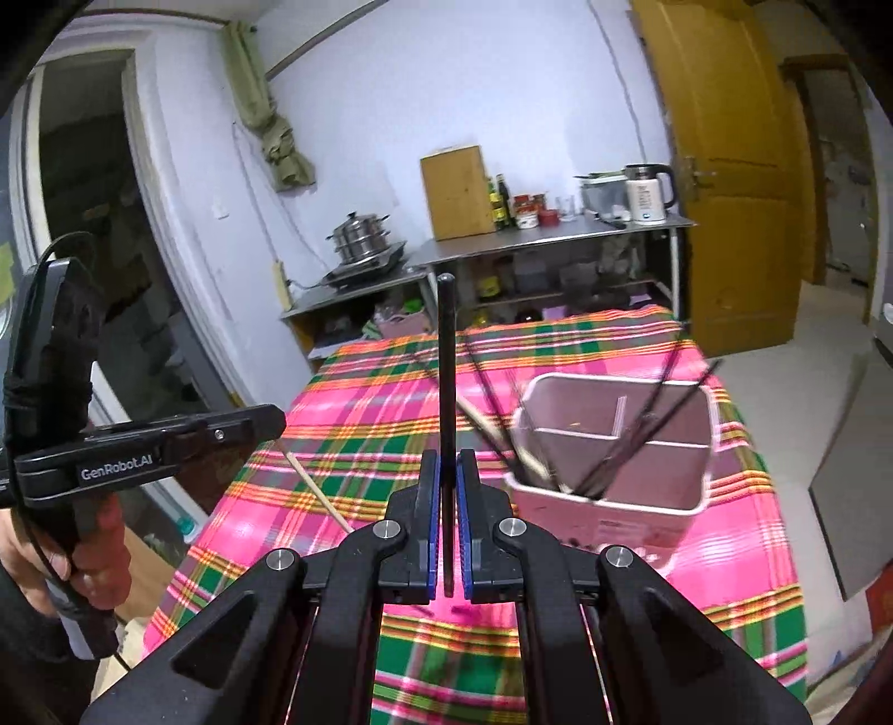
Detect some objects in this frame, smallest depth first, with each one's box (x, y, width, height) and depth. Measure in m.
electric kettle: [624, 164, 53, 60]; 0.987 m
clear plastic container: [581, 173, 48, 47]; 1.202 m
metal kitchen table: [406, 214, 290, 104]; 1.376 m
stainless steel pot: [327, 212, 62, 52]; 1.393 m
metal kitchen table: [281, 262, 155, 108]; 1.586 m

